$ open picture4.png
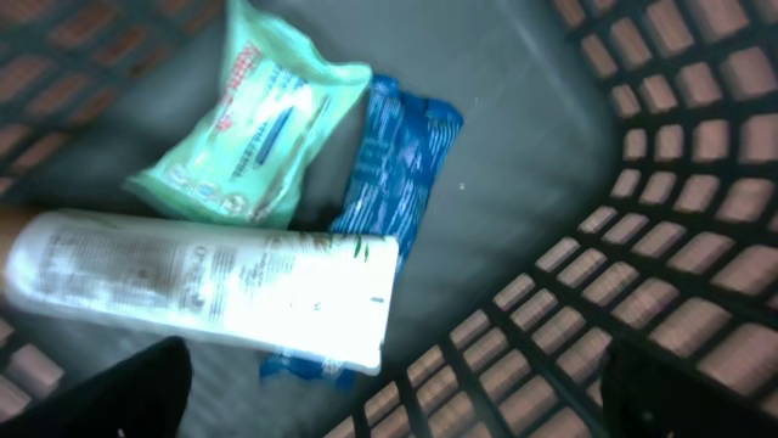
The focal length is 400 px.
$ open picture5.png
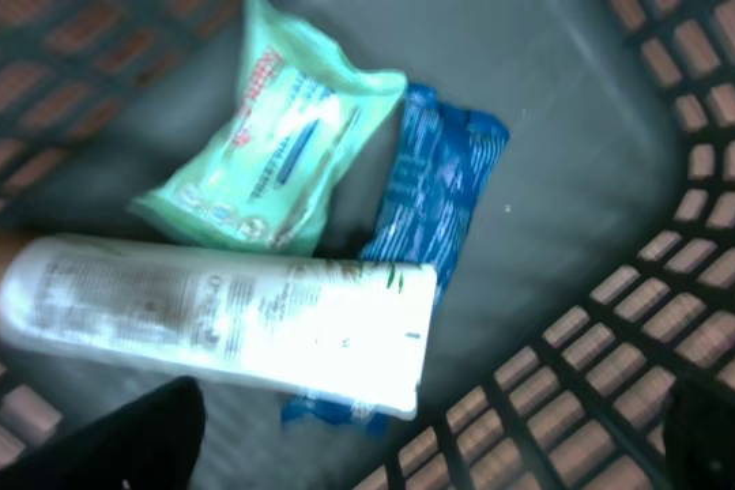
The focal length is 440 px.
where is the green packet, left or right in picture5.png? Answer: Left
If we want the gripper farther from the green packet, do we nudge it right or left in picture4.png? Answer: Right
